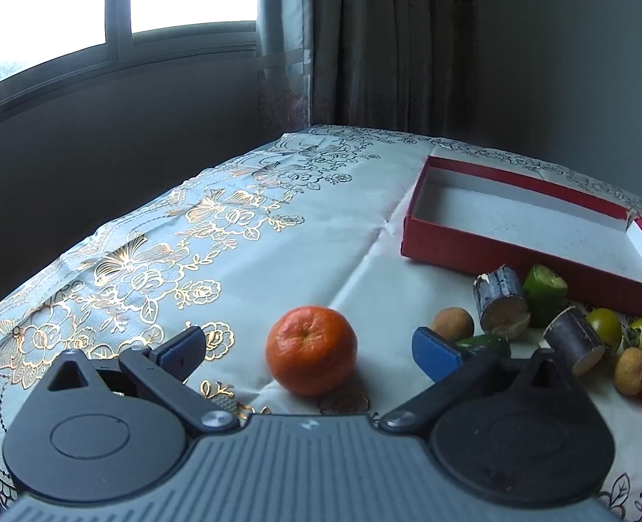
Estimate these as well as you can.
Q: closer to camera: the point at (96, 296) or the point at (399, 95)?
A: The point at (96, 296) is nearer.
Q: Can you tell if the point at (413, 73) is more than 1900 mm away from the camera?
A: No
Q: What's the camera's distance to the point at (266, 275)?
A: About 227 mm from the camera.
